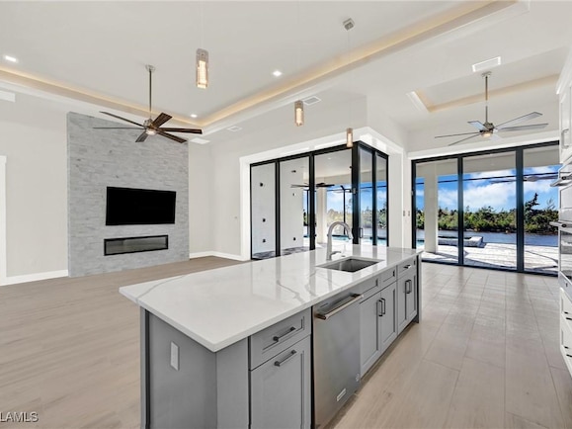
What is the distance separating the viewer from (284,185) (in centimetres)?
692

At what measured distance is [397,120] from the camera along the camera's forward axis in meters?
5.69

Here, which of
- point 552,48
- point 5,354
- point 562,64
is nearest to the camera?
point 5,354

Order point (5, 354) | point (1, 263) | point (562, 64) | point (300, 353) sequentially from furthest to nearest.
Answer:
point (1, 263) > point (562, 64) > point (5, 354) > point (300, 353)

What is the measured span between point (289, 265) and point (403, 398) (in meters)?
1.25

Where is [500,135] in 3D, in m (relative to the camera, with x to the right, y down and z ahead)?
(4.32, -1.59, 5.31)

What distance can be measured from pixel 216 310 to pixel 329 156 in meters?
5.05

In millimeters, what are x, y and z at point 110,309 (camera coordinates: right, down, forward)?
(-2389, 1294, 3542)

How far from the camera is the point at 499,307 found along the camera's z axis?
11.6 feet

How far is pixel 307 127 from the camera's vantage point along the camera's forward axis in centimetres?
533

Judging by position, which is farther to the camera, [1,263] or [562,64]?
[1,263]

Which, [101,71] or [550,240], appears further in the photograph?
[550,240]

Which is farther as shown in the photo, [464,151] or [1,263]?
[464,151]

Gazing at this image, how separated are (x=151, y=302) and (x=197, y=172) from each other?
6883mm

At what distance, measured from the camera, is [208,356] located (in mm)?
1044

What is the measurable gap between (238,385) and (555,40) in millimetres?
4610

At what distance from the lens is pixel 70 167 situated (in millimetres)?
5406

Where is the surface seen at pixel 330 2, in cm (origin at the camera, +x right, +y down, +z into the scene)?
(46, -222, 275)

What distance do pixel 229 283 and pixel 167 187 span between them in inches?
235

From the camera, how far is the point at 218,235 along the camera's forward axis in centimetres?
791

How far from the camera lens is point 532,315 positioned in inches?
129

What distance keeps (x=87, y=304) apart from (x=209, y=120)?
454 cm

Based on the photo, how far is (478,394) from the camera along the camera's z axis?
1896 millimetres
